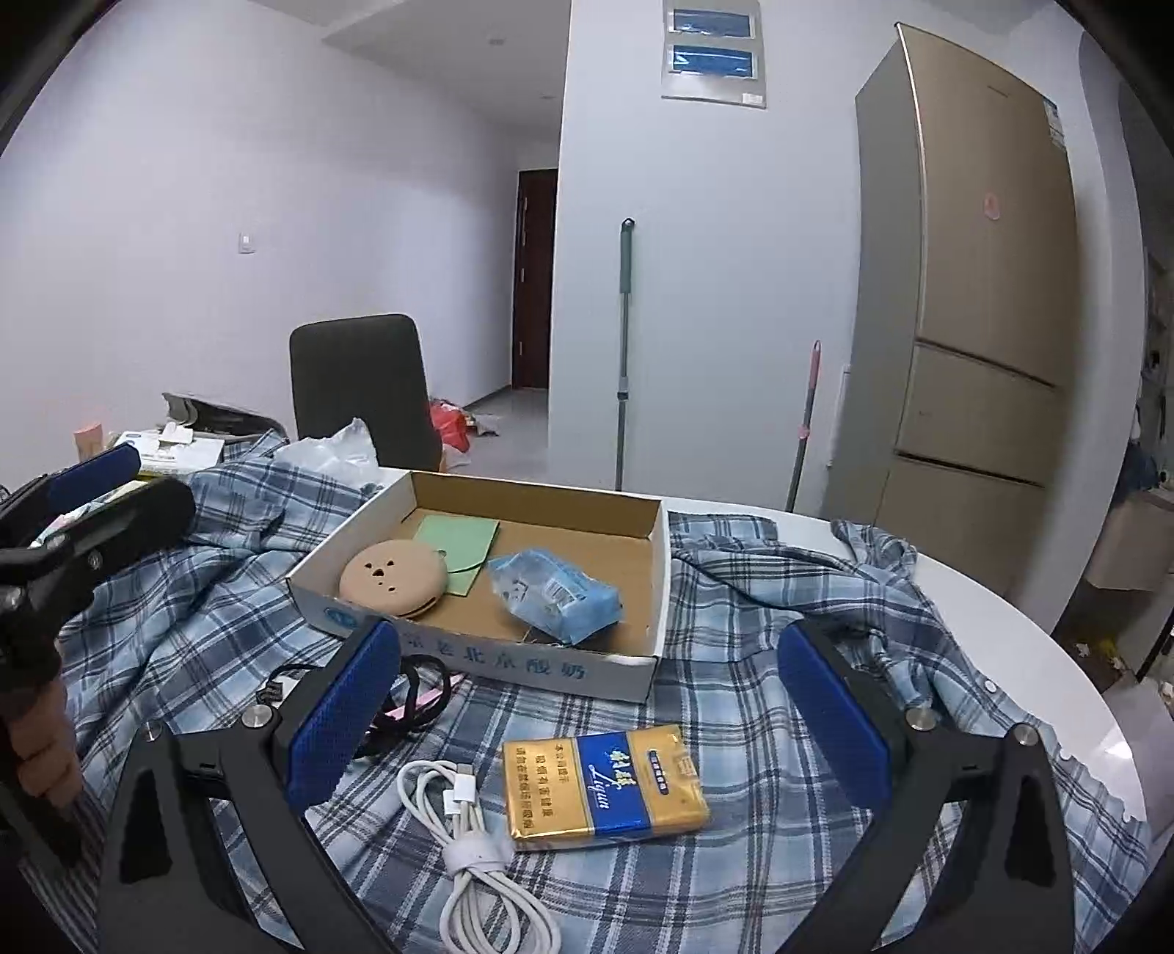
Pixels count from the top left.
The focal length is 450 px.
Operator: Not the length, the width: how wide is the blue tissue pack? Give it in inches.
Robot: I'd put it at 1.7 inches.
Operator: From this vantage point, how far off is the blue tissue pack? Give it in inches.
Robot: That's 9.9 inches.
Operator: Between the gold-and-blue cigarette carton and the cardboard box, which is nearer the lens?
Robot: Should be the gold-and-blue cigarette carton.
